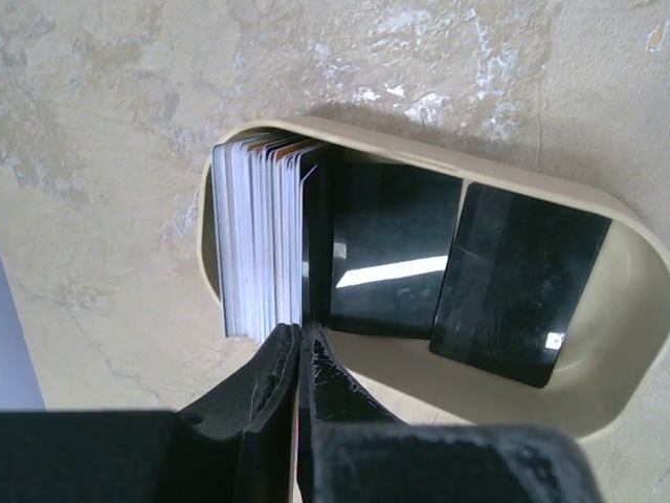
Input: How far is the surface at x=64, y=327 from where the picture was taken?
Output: It's roughly 36.0 centimeters from the lens.
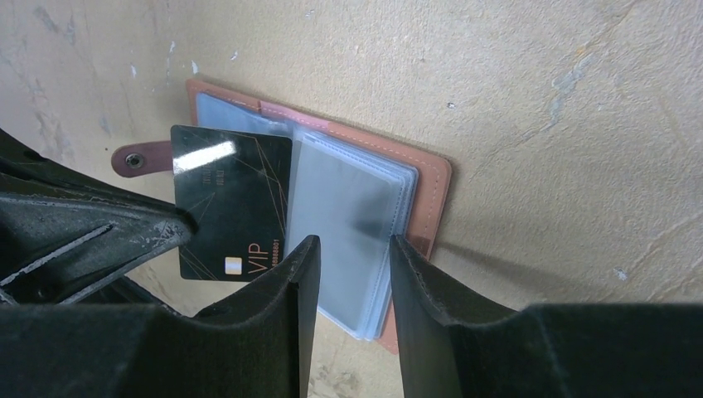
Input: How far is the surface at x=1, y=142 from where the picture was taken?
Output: It's roughly 16.6 centimeters from the lens.
